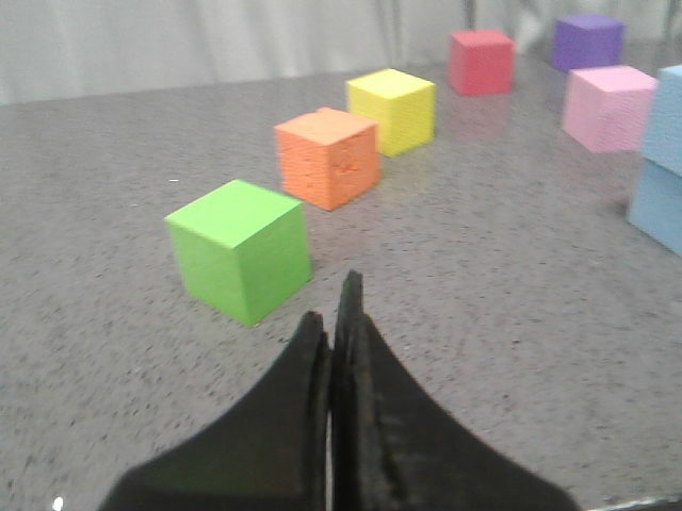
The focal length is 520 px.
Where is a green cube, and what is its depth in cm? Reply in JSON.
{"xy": [240, 242], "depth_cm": 29.3}
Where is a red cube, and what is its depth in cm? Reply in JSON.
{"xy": [482, 53], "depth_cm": 61.4}
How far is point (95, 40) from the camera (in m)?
0.68
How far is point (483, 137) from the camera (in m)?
0.54
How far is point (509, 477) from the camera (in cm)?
6.2
